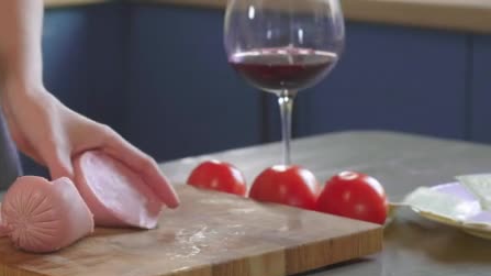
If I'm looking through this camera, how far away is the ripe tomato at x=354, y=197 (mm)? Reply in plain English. From where the picture was taken, the ripe tomato at x=354, y=197 is about 1970mm away.
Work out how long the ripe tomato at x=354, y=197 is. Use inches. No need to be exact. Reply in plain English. The longest visible dimension of the ripe tomato at x=354, y=197 is 3in.
